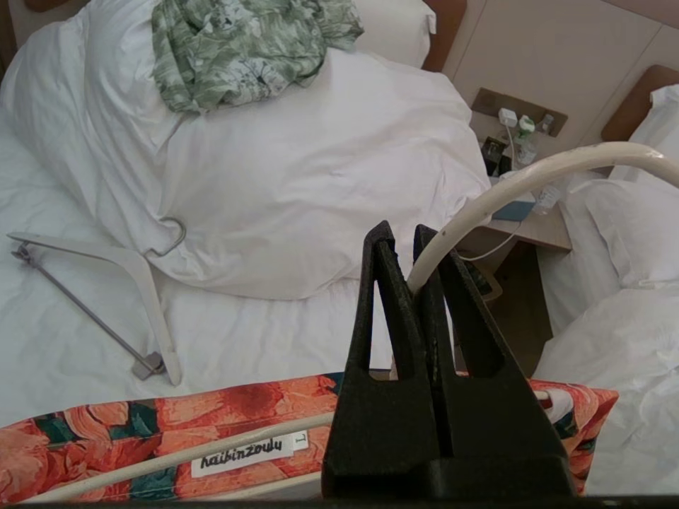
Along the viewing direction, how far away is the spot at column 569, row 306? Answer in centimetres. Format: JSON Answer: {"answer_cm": 137.1}
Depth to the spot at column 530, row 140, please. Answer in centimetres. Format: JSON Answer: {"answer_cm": 156.4}
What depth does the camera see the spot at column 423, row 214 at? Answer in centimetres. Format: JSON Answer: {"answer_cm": 98.0}
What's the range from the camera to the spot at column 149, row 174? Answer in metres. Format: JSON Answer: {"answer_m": 0.903}
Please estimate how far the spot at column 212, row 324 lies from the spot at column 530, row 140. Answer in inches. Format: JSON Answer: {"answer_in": 49.1}
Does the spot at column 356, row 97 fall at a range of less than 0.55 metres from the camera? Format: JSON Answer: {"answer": false}
